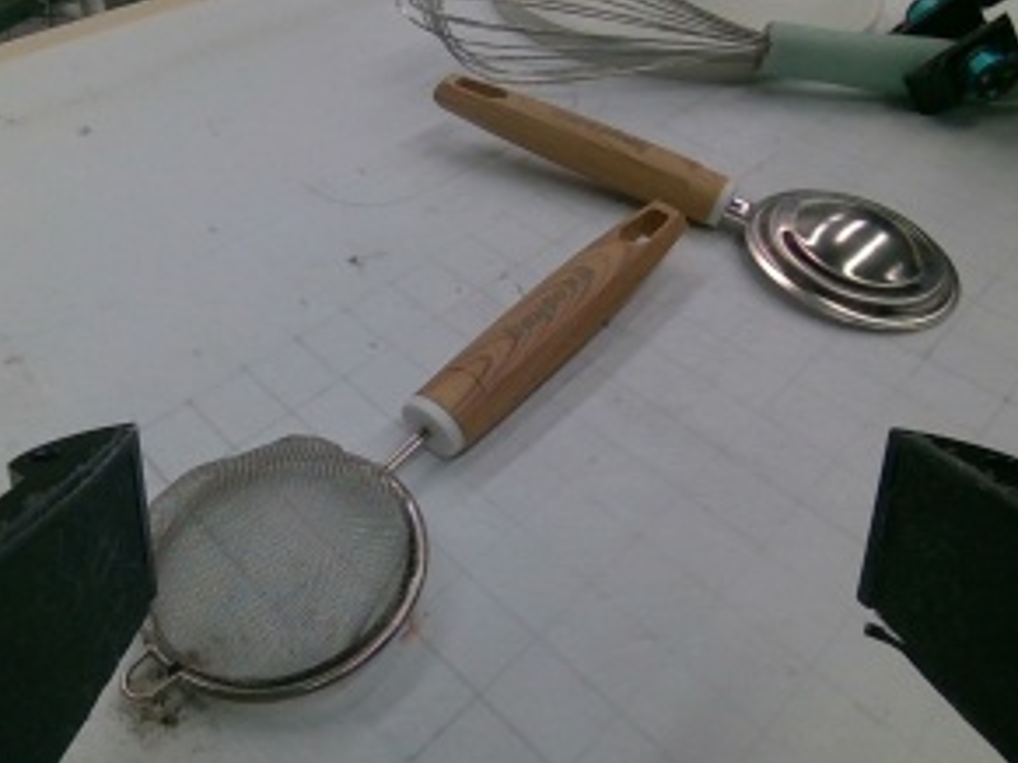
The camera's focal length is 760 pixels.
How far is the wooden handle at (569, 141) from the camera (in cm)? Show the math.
Physical size ≈ 12.2 cm
Edges: (440, 90), (726, 204)
Size in pixels = √((726 - 440)² + (204 - 90)²) = 308 px
Distance from the camera = focal length × physical size / size in pixels = 760 × 12.2 / 308 = 30.1 cm
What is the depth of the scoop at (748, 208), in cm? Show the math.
Physical size ≈ 17.6 cm
Edges: (514, 91), (949, 308)
Size in pixels = √((949 - 514)² + (308 - 91)²) = 486 px
Distance from the camera = focal length × physical size / size in pixels = 760 × 17.6 / 486 = 27.5 cm
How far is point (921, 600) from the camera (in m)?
0.087
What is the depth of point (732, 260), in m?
0.269
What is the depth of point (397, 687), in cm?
16.8
